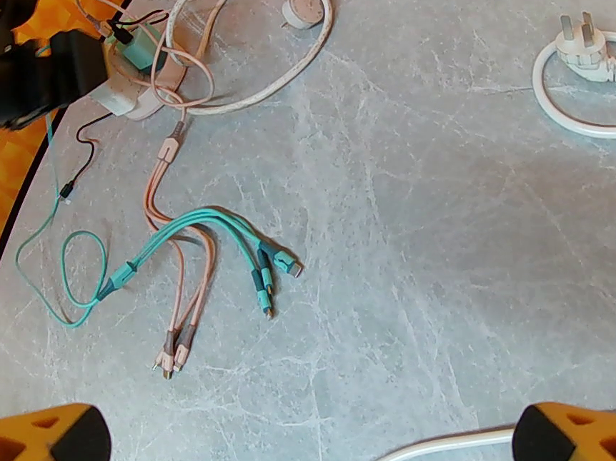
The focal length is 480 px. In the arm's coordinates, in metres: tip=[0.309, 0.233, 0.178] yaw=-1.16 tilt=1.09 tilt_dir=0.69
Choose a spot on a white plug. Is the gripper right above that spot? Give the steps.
White plug: at (303, 9)
Going straight down, the gripper lands at: (461, 428)
Gap right in the picture ≈ -0.077 m
Gap up in the picture ≈ 0.340 m
Picture right, in the arm's axes = (cos(yaw), sin(yaw)) = (cos(-1.16), sin(-1.16)) = (0.399, -0.917)
Picture up, in the arm's axes = (-sin(yaw), cos(yaw)) = (0.917, 0.399)
Move = gap right · picture right + gap up · picture up = -0.077 · (0.399, -0.917) + 0.340 · (0.917, 0.399) = (0.281, 0.206) m
Target = tip + move = (0.309, 0.233) + (0.281, 0.206) = (0.590, 0.439) m
Distance to move = √(0.281² + 0.206²) = 0.348 m
Lined up (within 0.02 m)? 0.348 ≥ 0.02, so no
